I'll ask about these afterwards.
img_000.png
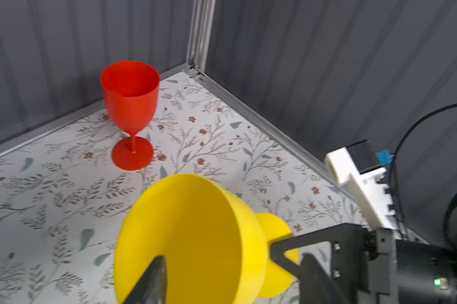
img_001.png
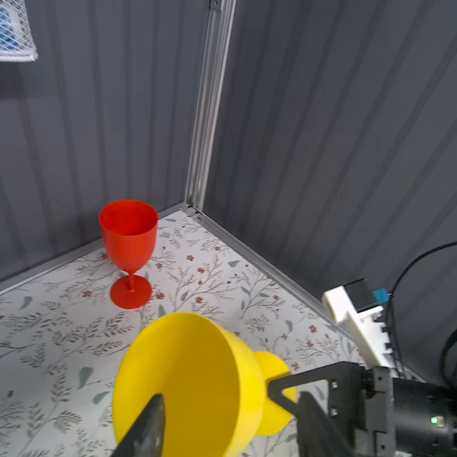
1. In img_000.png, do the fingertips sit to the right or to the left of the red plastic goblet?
right
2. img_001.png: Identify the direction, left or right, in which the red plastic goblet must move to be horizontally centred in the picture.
right
